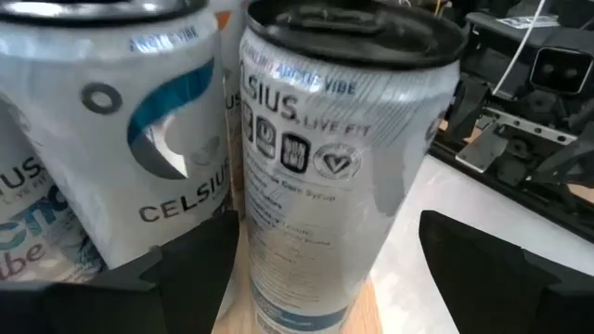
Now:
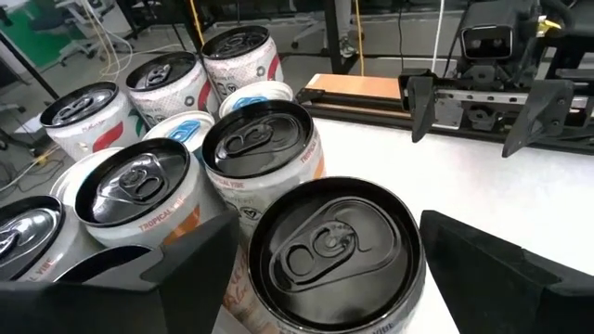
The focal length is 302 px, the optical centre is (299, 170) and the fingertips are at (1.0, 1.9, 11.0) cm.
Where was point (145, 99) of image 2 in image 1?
out of view
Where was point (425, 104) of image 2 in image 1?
[470, 110]
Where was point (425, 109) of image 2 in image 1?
[468, 114]
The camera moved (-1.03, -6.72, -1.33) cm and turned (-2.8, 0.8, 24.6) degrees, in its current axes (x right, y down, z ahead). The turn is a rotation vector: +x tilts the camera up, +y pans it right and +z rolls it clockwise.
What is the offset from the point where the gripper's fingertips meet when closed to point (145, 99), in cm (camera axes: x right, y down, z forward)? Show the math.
Same point in image 1: out of view, so can't triangulate
Depth: about 21.0 cm
Right of the camera: about -10.9 cm
Down from the camera: about -5.0 cm
Offset = (right, down, depth) - fingertips = (-10.9, -5.0, 21.0) - (1.0, 1.9, 11.0) = (-11.9, -6.9, 10.0) cm
Is that point where the fingertips would close? no
